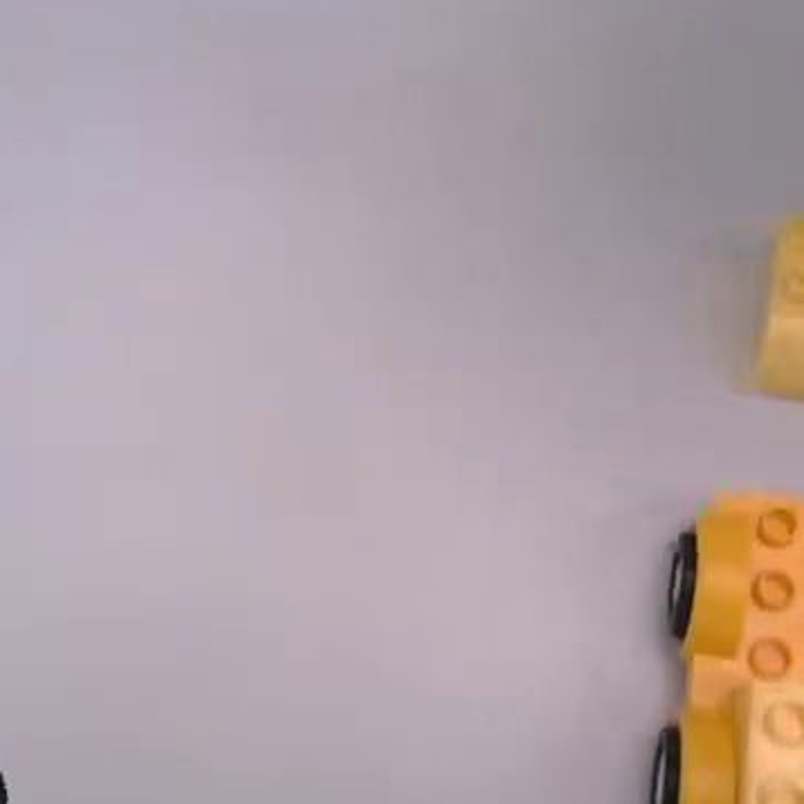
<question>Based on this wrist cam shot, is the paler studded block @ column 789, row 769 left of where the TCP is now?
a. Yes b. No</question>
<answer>b.</answer>
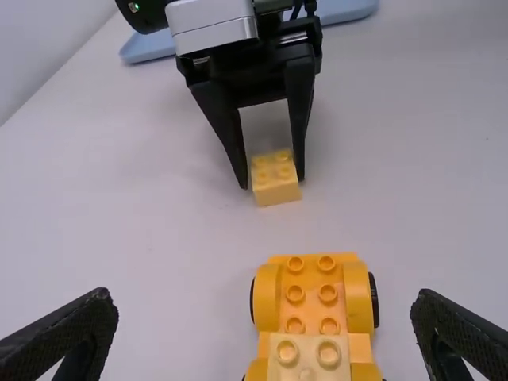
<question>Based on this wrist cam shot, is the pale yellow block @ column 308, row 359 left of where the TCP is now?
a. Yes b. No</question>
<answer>b.</answer>
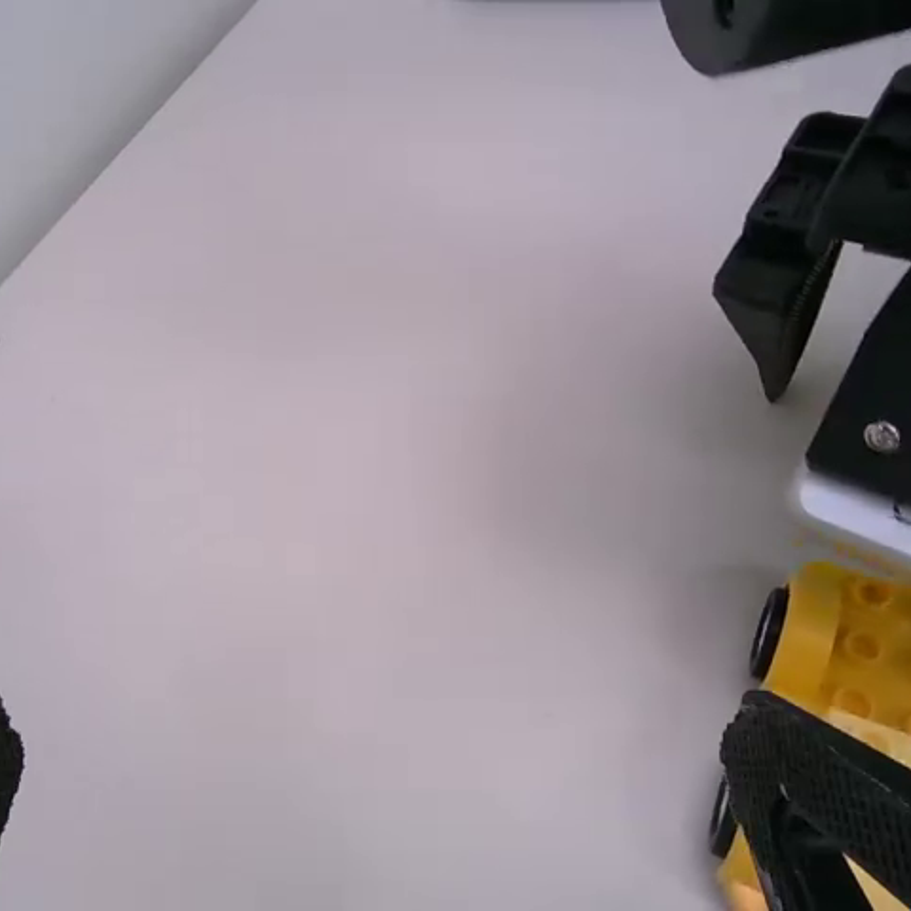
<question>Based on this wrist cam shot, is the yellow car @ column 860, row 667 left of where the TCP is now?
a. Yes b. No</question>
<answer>b.</answer>
